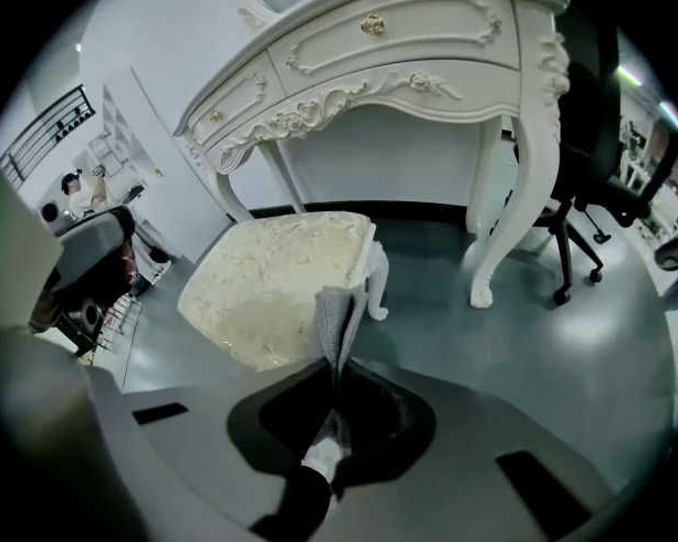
The spot at pixel (394, 239) has a depth from the camera of seventy-seven centimetres.
From the spot at pixel (428, 312) to the spot at pixel (394, 239) it is thirty-eight centimetres.
The camera's distance to the spot at pixel (479, 181) comes out to forty-eight centimetres.
From the viewpoint of this photo, the spot at pixel (283, 180) is eighty-two centimetres away.
The 3D distance between the spot at pixel (410, 327) and the spot at pixel (355, 179) comes to seventy-one centimetres.
From where the picture was taken, the spot at pixel (355, 179) is about seventy-eight centimetres away.
